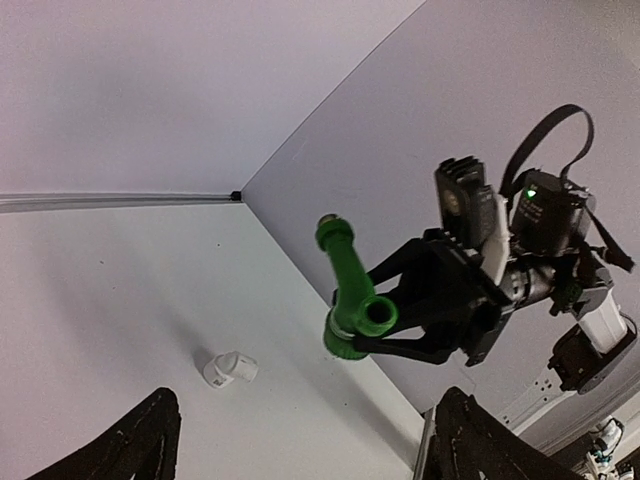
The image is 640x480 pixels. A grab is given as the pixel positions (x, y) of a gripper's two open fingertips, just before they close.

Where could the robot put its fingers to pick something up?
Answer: [[207, 357], [251, 385]]

